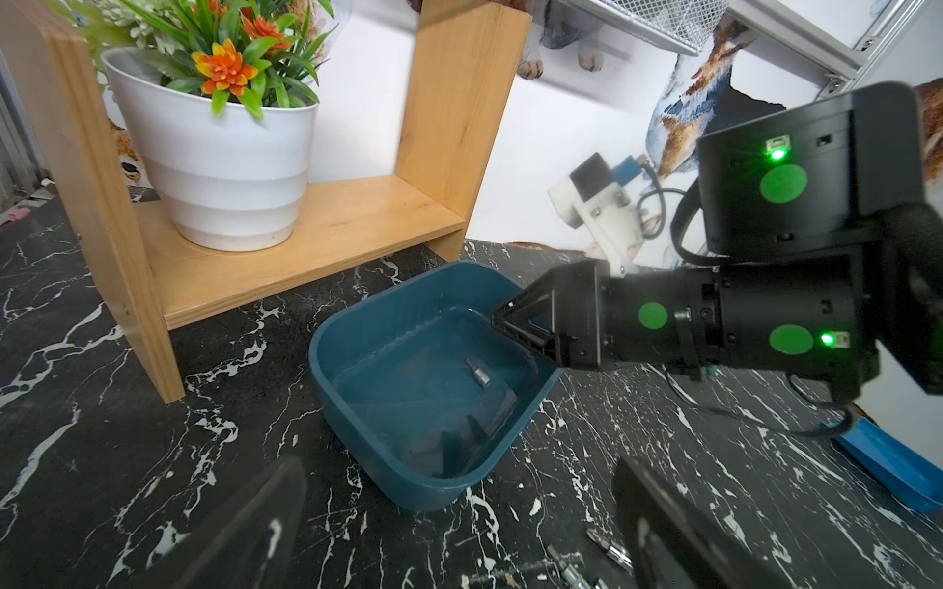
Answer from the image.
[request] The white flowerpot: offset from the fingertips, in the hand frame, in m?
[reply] 0.159 to the left / 0.056 up / 0.172 forward
